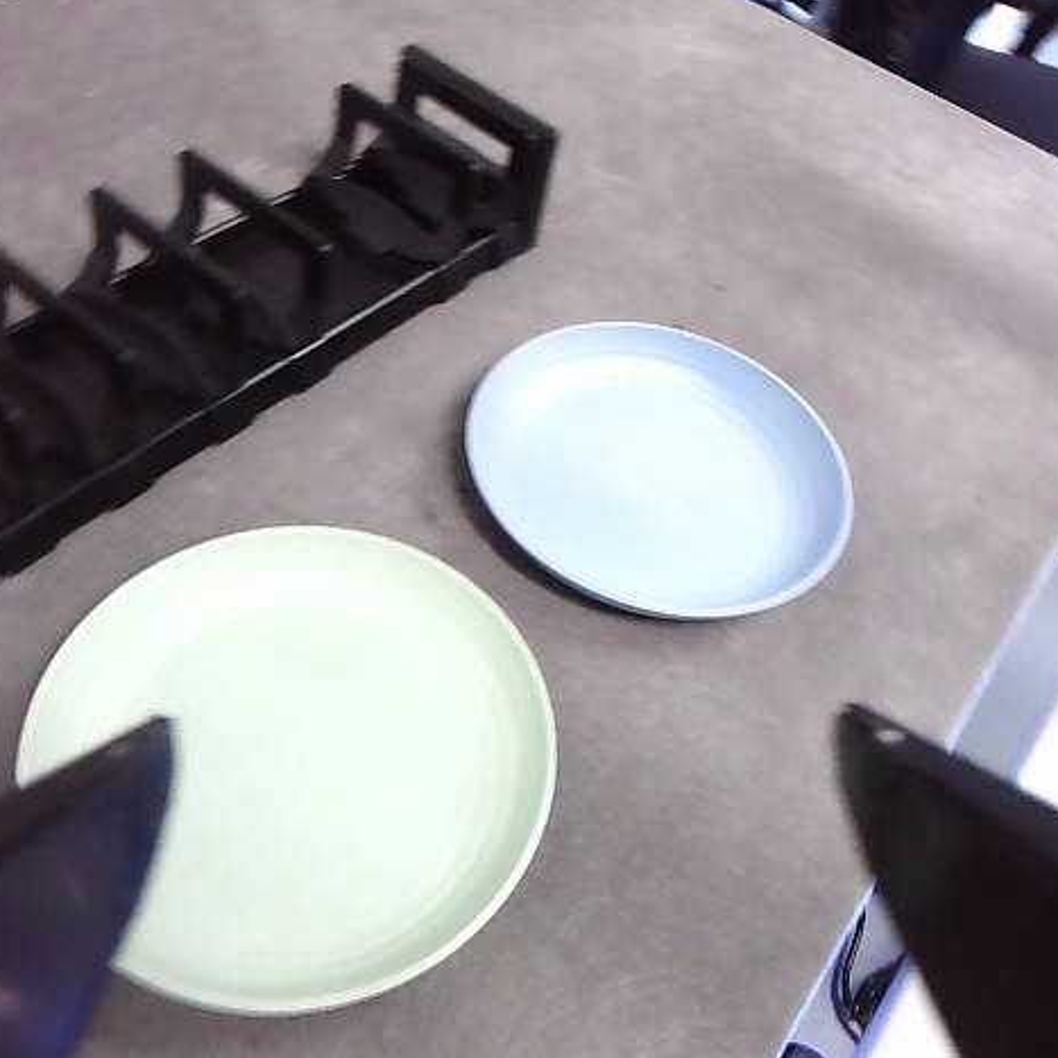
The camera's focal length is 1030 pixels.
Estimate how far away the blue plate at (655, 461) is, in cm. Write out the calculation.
Physical span ≈ 20.3 cm
Edge pixels: (466, 414), (850, 529)
Apparent span = √((850 − 466)² + (529 − 414)²) = 401 px
Distance from the camera = focal length × physical span / apparent span = 1030 × 20.3 / 401 = 52.1 cm
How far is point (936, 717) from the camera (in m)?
0.48
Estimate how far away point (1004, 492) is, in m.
0.58
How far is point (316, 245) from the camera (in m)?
0.50
